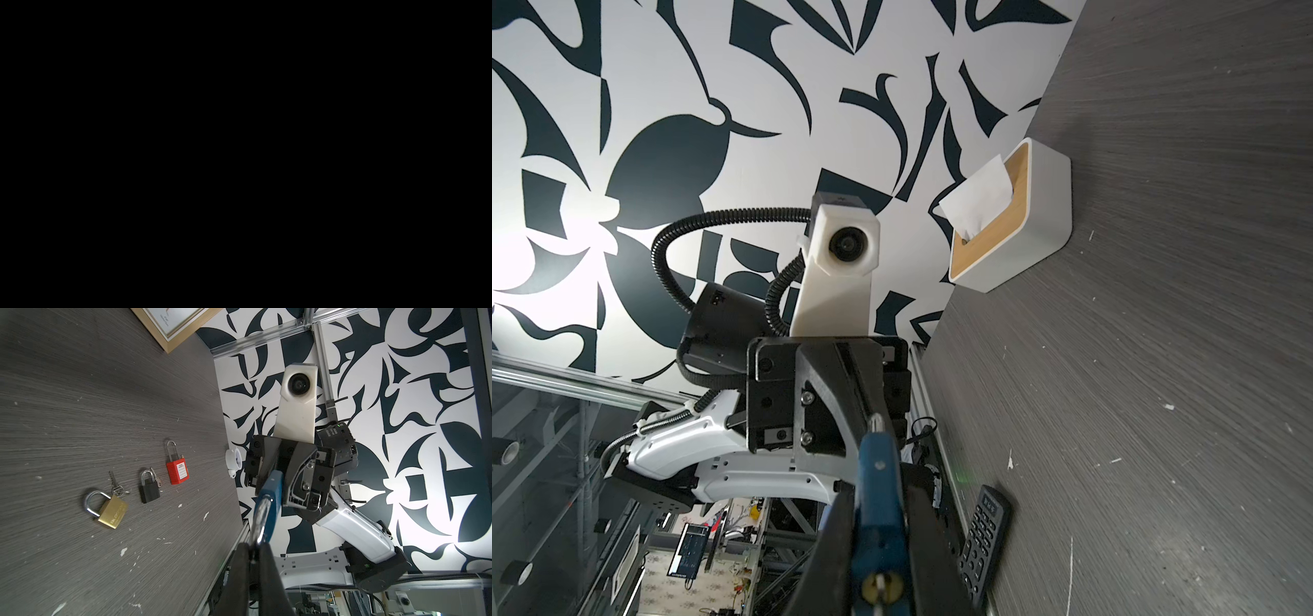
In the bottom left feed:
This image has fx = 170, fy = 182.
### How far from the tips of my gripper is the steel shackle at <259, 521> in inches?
0.7 inches

